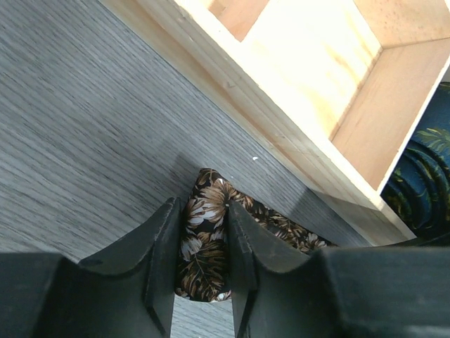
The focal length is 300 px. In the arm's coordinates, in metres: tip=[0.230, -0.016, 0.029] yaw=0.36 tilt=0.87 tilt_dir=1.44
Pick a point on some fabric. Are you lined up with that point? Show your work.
Fabric: at (446, 179)
Going straight down, the gripper lands at: (202, 207)
Error right in the image ~ 0.126 m
Error up in the image ~ 0.011 m
Image right, in the arm's axes = (cos(yaw), sin(yaw)) = (cos(0.36), sin(0.36)) = (0.936, 0.352)
Image up, in the arm's axes = (-sin(yaw), cos(yaw)) = (-0.352, 0.936)
Move = error right * image right + error up * image up = 0.126 * (0.936, 0.352) + 0.011 * (-0.352, 0.936) = (0.114, 0.055) m
Target = tip + move = (0.230, -0.016) + (0.114, 0.055) = (0.344, 0.039) m
Length of the move = sqrt(0.114**2 + 0.055**2) = 0.127 m
Lined up (within 0.02 m)? 0.127 >= 0.02, so no
